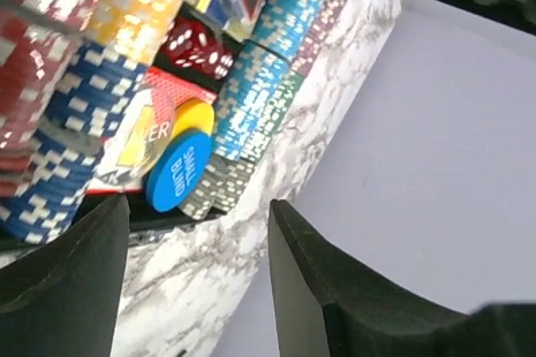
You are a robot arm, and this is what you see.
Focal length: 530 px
**I need the approach-axis distance from the fingertips to the blue disc seen at column 179, row 169.**
Around 0.09 metres forward.

**The blue disc seen at column 179, row 169 is to the right of the end effector, true? Reply YES or NO.**
NO.

